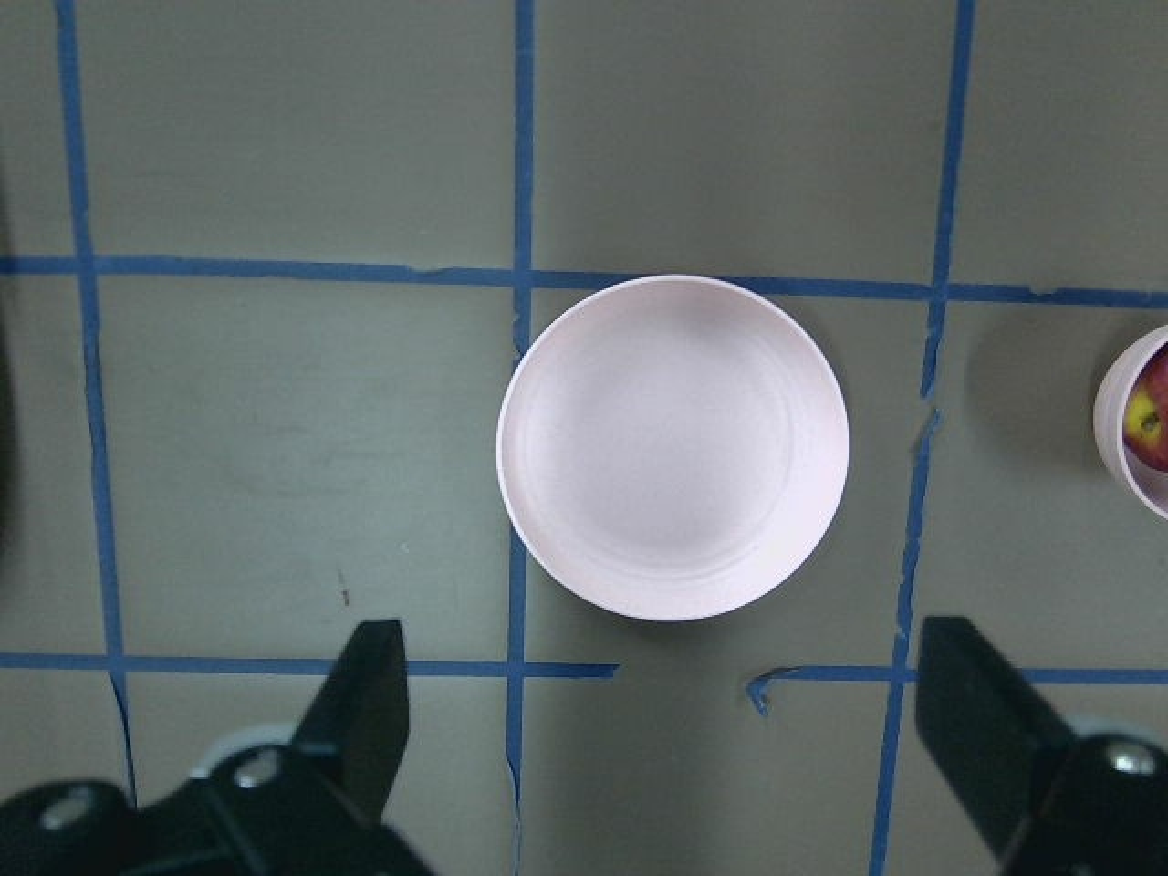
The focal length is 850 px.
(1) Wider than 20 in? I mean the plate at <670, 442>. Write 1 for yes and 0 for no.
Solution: 0
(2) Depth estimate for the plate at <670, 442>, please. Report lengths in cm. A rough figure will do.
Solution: 50 cm
